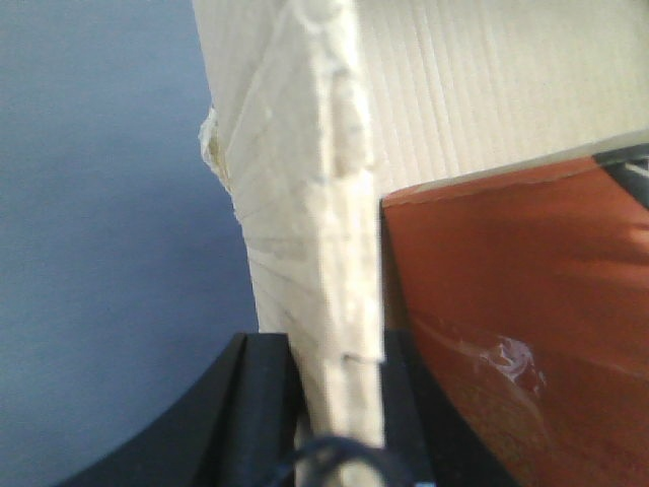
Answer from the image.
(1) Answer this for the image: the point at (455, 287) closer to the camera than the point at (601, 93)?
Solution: Yes.
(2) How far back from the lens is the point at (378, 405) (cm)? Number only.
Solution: 7.6
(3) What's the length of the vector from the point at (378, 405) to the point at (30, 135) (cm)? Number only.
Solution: 51.8
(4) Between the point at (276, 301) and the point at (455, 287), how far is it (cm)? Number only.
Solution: 7.6
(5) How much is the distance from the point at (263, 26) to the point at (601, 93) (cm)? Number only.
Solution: 28.4
